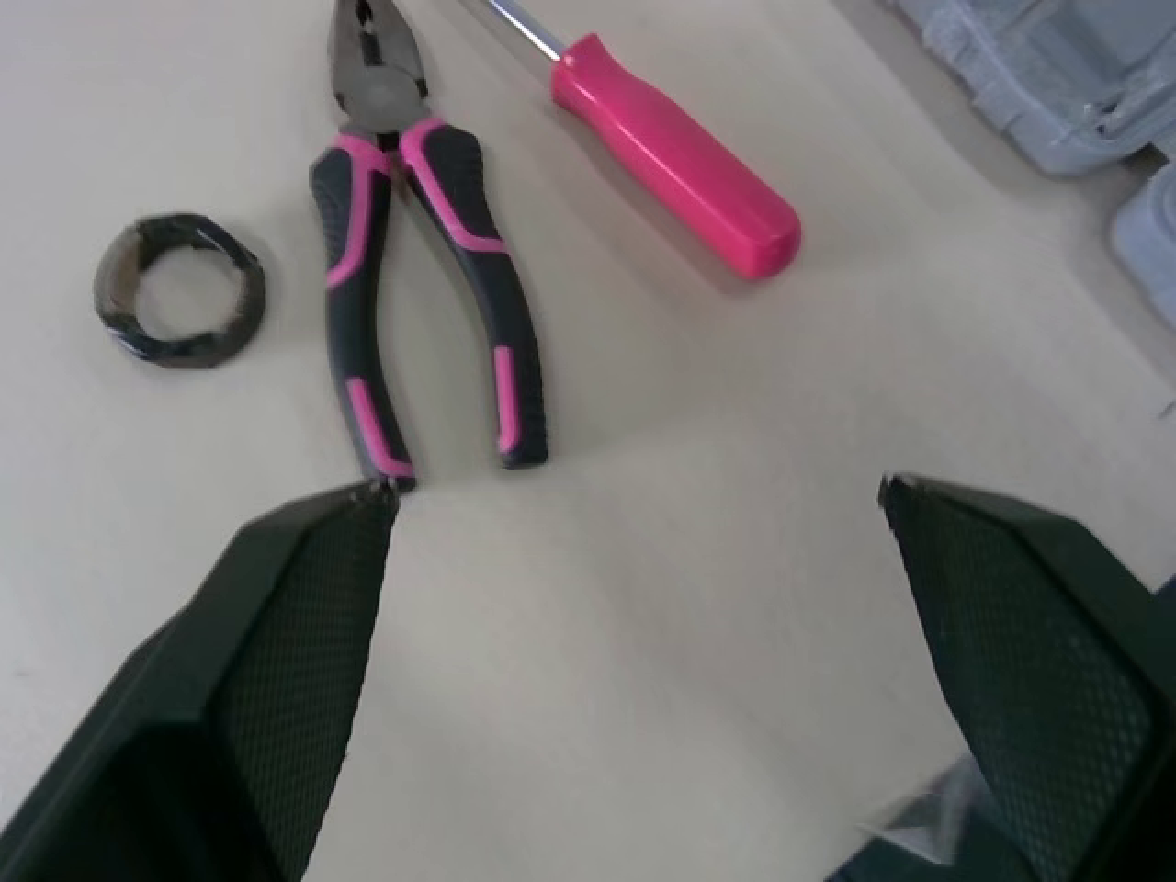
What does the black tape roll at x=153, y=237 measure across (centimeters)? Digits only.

4.8

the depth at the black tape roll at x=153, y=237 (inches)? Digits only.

8.1

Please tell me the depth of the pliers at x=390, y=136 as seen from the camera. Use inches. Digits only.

8.2

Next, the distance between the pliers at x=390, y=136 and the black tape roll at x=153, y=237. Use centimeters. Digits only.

7.4

